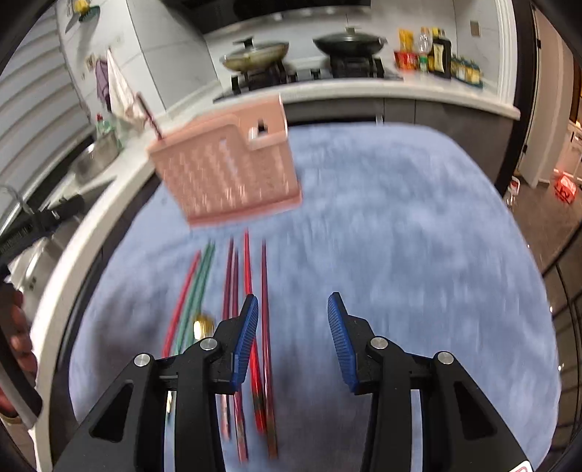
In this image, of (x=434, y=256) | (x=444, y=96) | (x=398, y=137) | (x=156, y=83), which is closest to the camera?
(x=434, y=256)

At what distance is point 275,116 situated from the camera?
0.28 metres

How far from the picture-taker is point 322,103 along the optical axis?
2.262 ft

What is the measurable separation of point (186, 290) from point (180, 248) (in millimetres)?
81

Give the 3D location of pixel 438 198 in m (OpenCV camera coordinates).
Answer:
(0.206, -0.054, 0.268)

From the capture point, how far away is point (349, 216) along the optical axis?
28.1 centimetres

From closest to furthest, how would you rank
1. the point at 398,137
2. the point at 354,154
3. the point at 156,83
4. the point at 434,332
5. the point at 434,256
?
the point at 434,332
the point at 434,256
the point at 354,154
the point at 398,137
the point at 156,83

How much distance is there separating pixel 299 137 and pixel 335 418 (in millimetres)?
501

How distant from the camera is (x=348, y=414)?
0.14 meters

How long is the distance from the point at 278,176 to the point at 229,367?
25.4 cm

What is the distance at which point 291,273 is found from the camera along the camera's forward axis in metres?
0.25

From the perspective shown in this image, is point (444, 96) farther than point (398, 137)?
Yes

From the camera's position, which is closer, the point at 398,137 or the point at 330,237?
the point at 330,237

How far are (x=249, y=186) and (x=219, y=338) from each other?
0.24 m

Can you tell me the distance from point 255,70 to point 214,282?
986mm

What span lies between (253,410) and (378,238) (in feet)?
0.73

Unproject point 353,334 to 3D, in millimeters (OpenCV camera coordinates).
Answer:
(25, 38, 81)

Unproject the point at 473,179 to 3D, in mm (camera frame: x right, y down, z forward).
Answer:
(307, -100, 285)

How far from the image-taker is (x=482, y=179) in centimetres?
28.1

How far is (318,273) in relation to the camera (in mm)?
239

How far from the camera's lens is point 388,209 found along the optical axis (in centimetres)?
27.4

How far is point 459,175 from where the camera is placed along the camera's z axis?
0.969 ft

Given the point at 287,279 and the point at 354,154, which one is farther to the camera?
the point at 354,154
